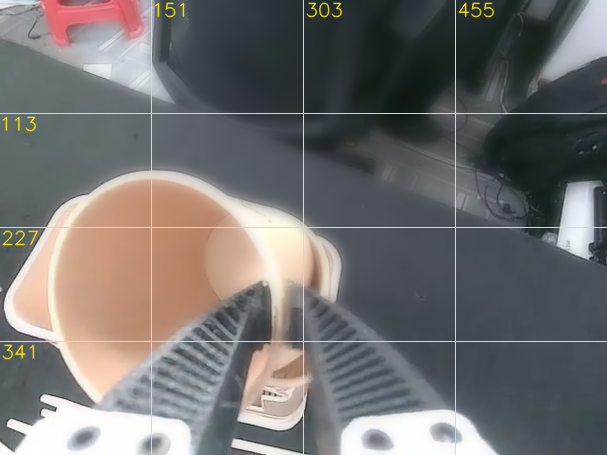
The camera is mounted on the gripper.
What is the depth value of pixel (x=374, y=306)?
Looks like 35.5 centimetres.
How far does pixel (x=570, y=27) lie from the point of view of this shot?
Depth: 100.8 centimetres.
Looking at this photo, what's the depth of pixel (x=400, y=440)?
Approximately 7.7 centimetres.
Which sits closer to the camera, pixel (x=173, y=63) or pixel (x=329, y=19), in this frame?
That's pixel (x=329, y=19).
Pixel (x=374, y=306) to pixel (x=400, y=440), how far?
Straight line: 28.3 centimetres.
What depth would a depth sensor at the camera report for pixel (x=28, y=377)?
32.2 centimetres from the camera.
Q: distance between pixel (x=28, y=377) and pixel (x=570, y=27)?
Close to 122.7 centimetres.
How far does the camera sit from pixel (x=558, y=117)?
Pixel (x=558, y=117) sits about 87.8 centimetres away.
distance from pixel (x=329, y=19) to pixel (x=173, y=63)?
That's roughly 30.7 centimetres.
